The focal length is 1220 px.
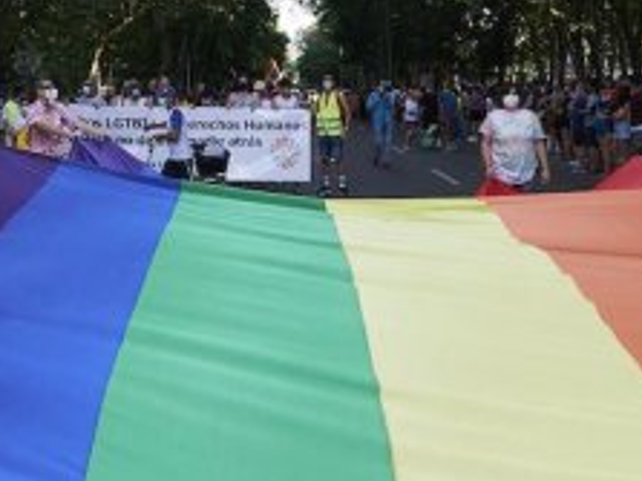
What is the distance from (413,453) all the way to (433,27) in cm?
5332

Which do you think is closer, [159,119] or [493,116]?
[493,116]

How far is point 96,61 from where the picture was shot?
56.7m

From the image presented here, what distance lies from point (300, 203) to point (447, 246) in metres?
0.75

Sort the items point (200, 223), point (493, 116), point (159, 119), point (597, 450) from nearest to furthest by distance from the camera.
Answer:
point (597, 450) → point (200, 223) → point (493, 116) → point (159, 119)

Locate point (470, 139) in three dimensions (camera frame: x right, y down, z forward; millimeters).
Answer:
(4682, -3154, 37862)

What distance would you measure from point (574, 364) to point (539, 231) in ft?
3.97

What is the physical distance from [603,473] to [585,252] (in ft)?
4.77

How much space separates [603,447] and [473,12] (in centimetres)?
5030

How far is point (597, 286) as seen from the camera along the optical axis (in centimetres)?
434

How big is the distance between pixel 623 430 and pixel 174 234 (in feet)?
5.85

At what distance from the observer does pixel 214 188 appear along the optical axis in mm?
5049

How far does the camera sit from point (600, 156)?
79.0ft

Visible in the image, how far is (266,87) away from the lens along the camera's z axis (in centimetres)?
2107

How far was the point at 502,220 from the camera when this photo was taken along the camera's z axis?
5.25 metres

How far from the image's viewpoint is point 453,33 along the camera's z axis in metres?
56.4

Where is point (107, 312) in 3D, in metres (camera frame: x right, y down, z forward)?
(-0.69, 0.23, 3.97)

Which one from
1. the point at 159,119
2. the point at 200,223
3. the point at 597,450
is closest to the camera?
the point at 597,450

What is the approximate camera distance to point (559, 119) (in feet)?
96.3

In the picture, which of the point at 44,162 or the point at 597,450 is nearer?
the point at 597,450

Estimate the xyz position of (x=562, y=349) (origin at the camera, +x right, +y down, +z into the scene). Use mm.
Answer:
(786, 354, 3951)

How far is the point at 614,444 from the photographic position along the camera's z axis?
356 centimetres

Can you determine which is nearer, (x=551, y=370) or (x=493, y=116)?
(x=551, y=370)
